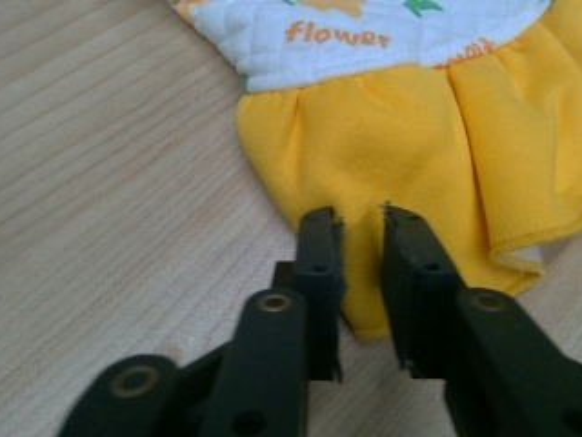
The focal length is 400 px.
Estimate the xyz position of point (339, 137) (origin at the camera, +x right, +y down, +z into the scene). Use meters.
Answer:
(0.012, -0.020, 0.097)

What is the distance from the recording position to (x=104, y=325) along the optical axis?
10.7 cm

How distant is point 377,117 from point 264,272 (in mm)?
52

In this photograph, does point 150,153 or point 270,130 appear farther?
point 150,153

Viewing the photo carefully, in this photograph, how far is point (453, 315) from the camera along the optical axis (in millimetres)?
69

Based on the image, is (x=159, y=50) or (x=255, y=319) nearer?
(x=255, y=319)

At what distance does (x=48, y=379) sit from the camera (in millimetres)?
103

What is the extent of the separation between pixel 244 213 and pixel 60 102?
72 millimetres

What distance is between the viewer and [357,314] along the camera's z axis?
90mm

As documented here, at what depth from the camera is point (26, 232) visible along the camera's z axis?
11.7 cm

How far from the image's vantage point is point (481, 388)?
58 mm

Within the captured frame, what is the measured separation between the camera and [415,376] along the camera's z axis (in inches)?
3.02

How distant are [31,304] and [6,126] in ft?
0.194

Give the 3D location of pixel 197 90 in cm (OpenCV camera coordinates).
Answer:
(-3.1, -4.3, 13.5)

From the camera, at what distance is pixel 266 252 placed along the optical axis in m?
0.114

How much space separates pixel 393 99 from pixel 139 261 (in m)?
0.082

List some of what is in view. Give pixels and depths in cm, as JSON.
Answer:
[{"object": "yellow skirt", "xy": [479, 137], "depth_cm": 9.9}]

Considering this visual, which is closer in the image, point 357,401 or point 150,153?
point 357,401
